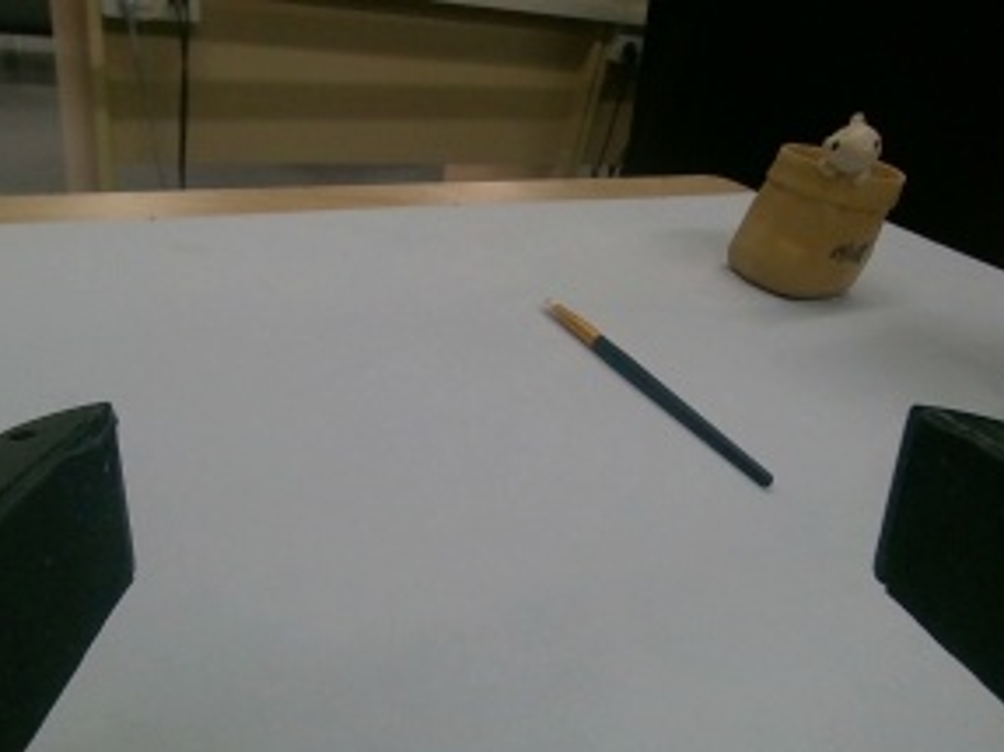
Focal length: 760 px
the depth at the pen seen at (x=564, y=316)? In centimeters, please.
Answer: About 37.7 cm from the camera.
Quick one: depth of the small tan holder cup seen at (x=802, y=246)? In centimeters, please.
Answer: About 44.4 cm from the camera.
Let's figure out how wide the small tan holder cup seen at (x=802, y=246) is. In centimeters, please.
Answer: I'd say 7.5 cm.
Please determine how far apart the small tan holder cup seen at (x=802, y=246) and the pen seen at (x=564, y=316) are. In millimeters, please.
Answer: 175 mm
